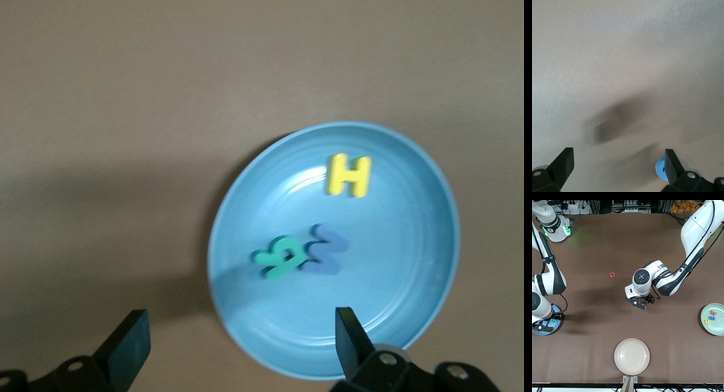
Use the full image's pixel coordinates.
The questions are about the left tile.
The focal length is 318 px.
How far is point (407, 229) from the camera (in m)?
0.264
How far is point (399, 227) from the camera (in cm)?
26.3
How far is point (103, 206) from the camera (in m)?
0.220
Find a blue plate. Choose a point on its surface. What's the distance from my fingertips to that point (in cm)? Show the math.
Where the fingertips would meet: pixel (243, 312), depth ~ 16.4 cm
Blue plate: pixel (409, 327), depth ~ 25.9 cm
Forward = object depth - fingertip depth = 25.9 - 16.4 = 9.5 cm
Right of the fingertips ~ 13.1 cm
Down from the fingertips ~ 4.8 cm
Distance = sqrt(forward**2 + right**2 + down**2) = sqrt(9.5**2 + 13.1**2 + 4.8**2) = 16.9 cm
